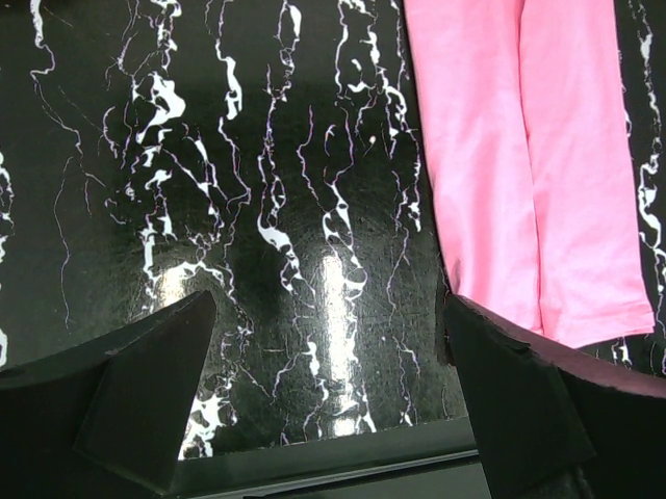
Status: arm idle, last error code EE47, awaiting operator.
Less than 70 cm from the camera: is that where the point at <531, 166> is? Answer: yep
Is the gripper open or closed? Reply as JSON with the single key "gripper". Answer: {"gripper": "open"}
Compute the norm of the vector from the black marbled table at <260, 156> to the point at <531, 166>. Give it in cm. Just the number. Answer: 25.7
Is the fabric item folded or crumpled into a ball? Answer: Folded
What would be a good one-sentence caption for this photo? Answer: A pink cloth lies on a shiny black tabletop with white marbling, seen between two dark gripper fingers.
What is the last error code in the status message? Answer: EE47
